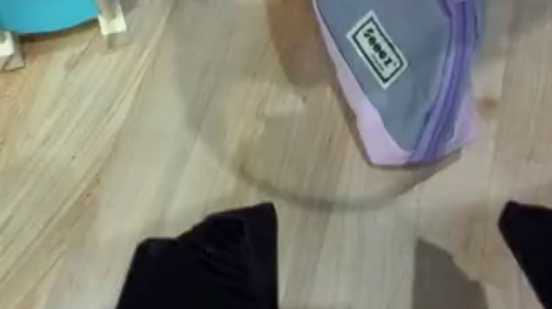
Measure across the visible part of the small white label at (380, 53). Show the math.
Real size ≈ 4.0 cm
Edges: (358, 20), (396, 77)
Size in the image = √((396 - 358)² + (77 - 20)²) = 69 px
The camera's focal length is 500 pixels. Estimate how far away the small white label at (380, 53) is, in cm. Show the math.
Distance = focal length · real size / size in the image = 500 · 4.0 / 69 = 29.0 cm
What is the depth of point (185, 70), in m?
0.324
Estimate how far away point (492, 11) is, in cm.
35.8
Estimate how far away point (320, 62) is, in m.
0.333
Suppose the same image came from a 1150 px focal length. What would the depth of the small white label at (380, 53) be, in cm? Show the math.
Distance = focal length · real size / size in the image = 1150 · 4.0 / 69 = 66.7 cm
